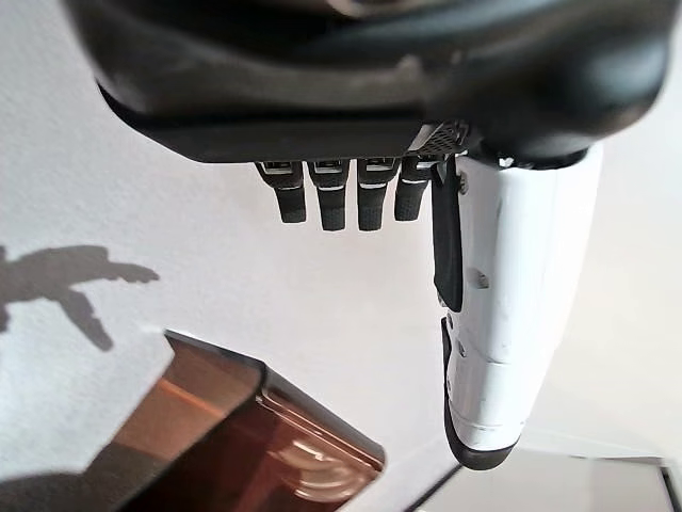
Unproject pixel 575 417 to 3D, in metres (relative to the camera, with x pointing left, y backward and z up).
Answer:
(-0.873, -1.362, -0.645)

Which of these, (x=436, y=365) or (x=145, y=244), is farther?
(x=436, y=365)

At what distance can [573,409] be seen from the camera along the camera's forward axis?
1371 mm

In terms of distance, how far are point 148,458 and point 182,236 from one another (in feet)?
1.276

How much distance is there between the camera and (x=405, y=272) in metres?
1.285

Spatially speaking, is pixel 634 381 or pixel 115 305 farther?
pixel 634 381

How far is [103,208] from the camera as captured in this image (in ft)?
1.910

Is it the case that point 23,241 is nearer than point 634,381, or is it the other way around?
point 23,241

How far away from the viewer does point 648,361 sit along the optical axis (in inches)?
49.70

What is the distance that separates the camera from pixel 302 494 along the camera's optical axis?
0.495 meters

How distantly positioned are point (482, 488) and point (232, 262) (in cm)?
107.9

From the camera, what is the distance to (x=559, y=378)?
1.408 m

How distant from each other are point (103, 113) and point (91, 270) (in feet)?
0.896

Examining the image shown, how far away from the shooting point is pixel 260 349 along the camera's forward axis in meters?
0.775

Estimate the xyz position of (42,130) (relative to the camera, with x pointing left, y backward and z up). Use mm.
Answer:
(481, -532, 189)

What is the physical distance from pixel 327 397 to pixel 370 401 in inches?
7.15

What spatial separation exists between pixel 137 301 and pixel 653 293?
1.598 meters

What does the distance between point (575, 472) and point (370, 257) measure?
1016 mm

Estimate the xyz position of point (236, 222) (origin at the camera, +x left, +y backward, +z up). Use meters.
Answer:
(0.259, -0.769, 0.067)

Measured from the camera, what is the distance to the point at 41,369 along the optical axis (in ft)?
1.629

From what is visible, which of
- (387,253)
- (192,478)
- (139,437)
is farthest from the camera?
(387,253)

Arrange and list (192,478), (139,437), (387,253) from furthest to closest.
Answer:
(387,253)
(139,437)
(192,478)

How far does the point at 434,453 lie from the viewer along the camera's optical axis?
1260mm
